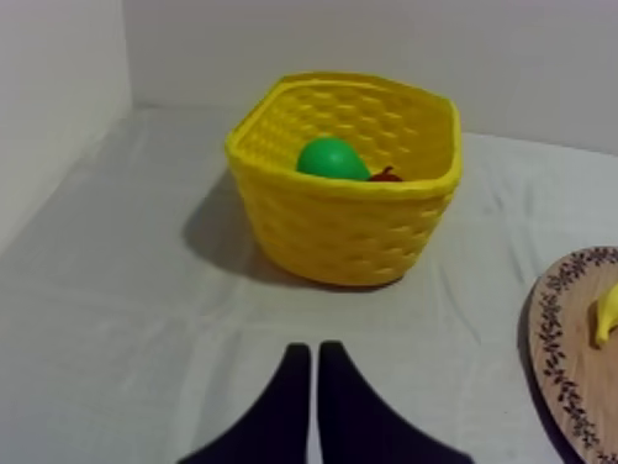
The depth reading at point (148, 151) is 23.0 in.
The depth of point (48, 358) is 12.6 in.
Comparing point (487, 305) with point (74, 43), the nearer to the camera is point (487, 305).
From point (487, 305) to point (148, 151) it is 17.5 in.
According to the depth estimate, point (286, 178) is 12.8 in from the camera.
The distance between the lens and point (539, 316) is 13.9 in.
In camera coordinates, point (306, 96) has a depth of 19.6 in.
